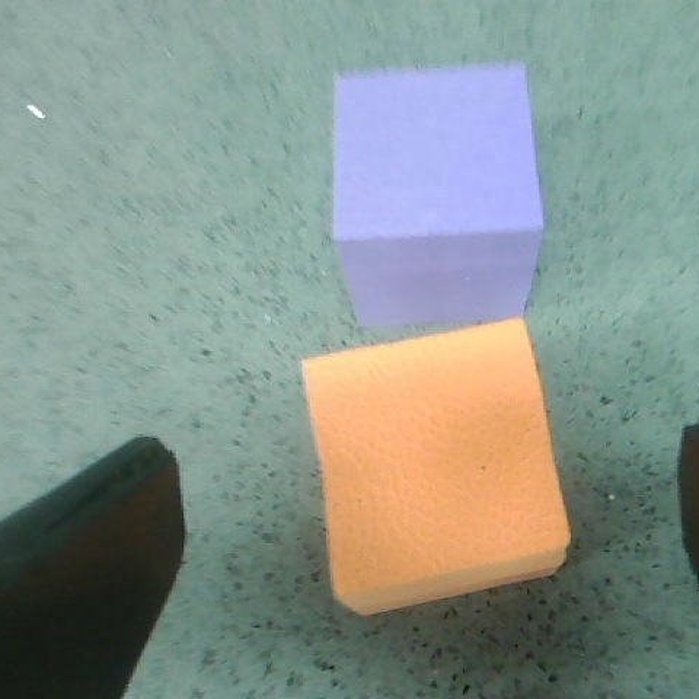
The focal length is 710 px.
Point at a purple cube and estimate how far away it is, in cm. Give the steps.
Location: (436, 178)
Opposite edges: (333, 200), (538, 190)
Apparent span = sqrt((538 - 333)^2 + (200 - 190)^2) = 205 px
True span ≈ 5.9 cm
Distance from the camera = focal length * true span / apparent span = 710 * 5.9 / 205 = 20.4 cm
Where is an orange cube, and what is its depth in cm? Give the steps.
Location: (446, 503)
Opposite edges: (408, 340), (457, 593)
Apparent span = sqrt((457 - 408)^2 + (593 - 340)^2) = 258 px
True span ≈ 6.3 cm
Distance from the camera = focal length * true span / apparent span = 710 * 6.3 / 258 = 17.3 cm
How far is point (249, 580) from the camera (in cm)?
22.1
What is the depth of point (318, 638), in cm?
21.3
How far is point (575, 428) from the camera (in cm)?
23.7
